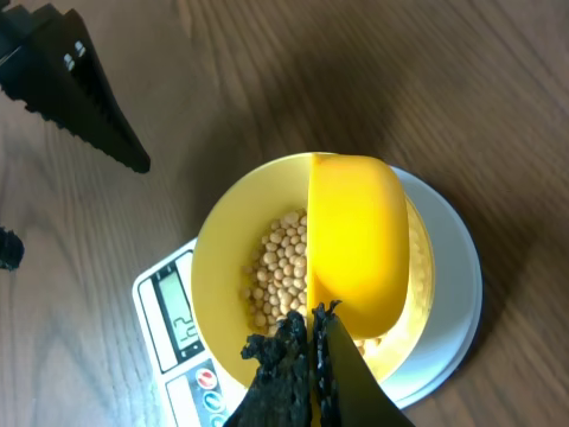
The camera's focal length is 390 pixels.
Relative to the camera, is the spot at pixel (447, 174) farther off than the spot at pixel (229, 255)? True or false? true
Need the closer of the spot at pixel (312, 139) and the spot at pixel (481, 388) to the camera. Out of the spot at pixel (312, 139) and the spot at pixel (481, 388), closest to the camera is the spot at pixel (481, 388).
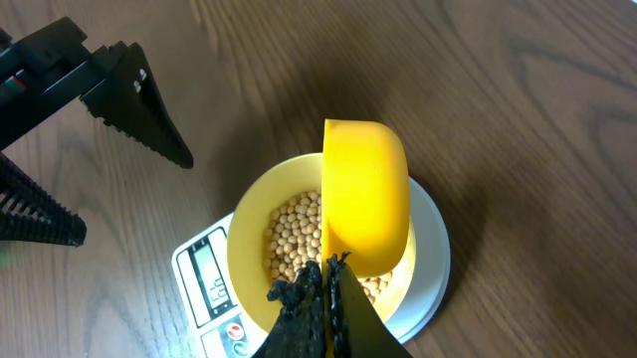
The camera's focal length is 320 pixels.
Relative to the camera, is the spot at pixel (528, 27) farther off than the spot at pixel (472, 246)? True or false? true
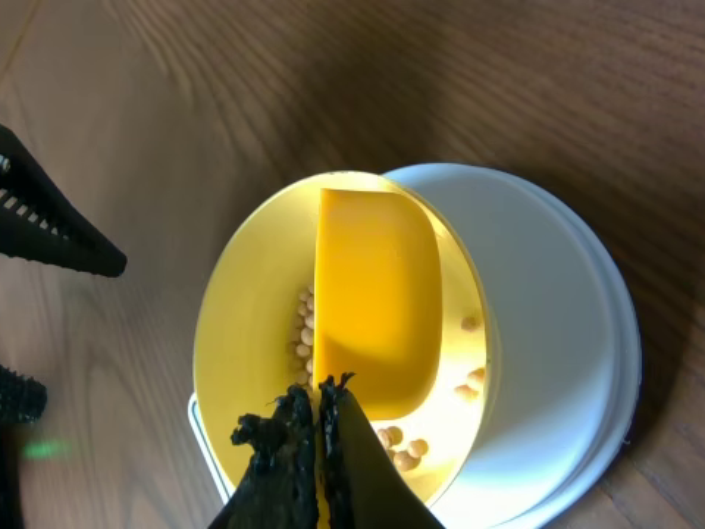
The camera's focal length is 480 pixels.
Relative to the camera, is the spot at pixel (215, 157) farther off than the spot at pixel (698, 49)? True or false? true
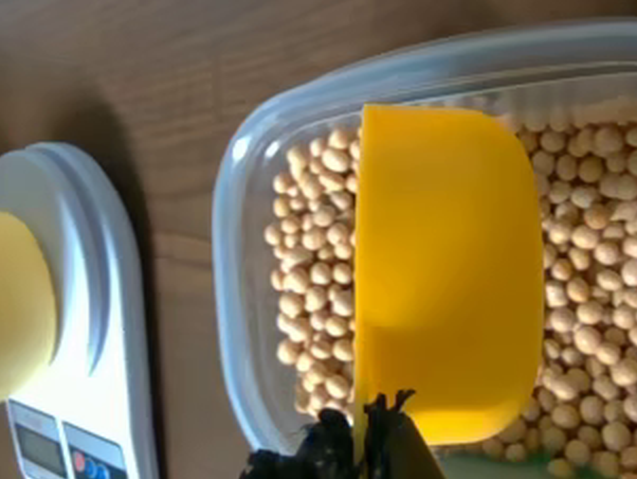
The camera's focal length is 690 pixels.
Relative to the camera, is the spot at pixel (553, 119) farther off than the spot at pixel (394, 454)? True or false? true
